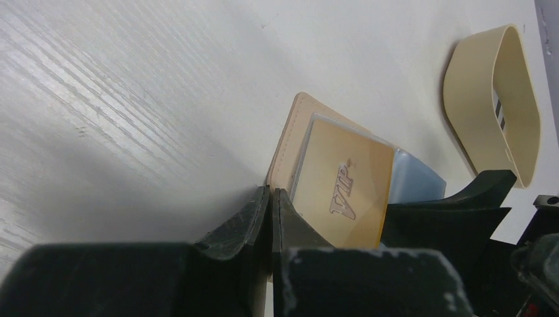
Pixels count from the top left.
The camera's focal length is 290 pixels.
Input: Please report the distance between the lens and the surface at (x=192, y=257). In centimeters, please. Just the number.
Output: 3.8
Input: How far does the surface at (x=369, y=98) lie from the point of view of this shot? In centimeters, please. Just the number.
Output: 20.4
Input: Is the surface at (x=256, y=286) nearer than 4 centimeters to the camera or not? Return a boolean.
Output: False
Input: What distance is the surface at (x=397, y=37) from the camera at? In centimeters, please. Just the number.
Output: 22.2
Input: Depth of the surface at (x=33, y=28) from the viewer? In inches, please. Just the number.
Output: 3.7
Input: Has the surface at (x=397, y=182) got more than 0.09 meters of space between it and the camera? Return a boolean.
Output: True
